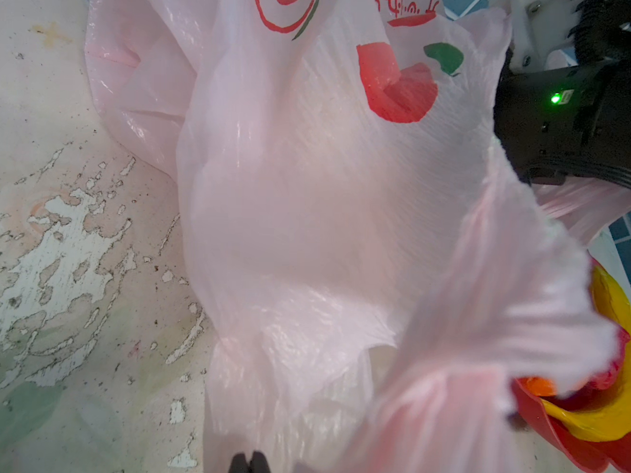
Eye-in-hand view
Point column 15, row 88 appears at a camera distance of 18 cm.
Point column 15, row 88 and point column 595, row 138 sit about 32 cm from each other.
Measured from the camera, point column 595, row 138 is 18 cm away.
The real-world distance between point column 19, row 67 and point column 69, row 471 is approximately 23 cm.
Point column 560, row 170 appears at a camera distance of 19 cm.
The distance between the lens and point column 19, row 67 is 19 cm.
